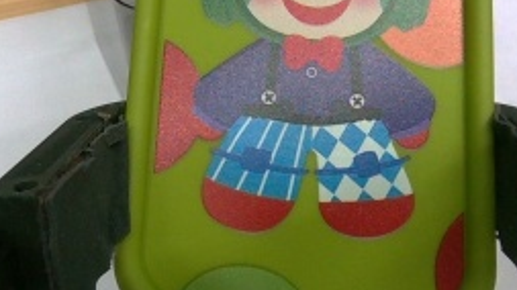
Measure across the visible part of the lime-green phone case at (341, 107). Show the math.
Actual span ≈ 7.0 cm
Opposite edges: (127, 107), (491, 107)
Apparent span = 491 − 127 = 364 px
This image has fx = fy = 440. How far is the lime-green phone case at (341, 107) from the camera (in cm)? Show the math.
Distance from the camera = focal length × actual span ÷ apparent span = 440 × 7.0 ÷ 364 = 8.5 cm
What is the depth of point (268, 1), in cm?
9.0
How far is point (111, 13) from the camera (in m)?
0.196
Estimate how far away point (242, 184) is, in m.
0.087
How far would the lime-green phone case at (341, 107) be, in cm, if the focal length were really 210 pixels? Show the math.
Distance from the camera = focal length × actual span ÷ apparent span = 210 × 7.0 ÷ 364 = 4.0 cm
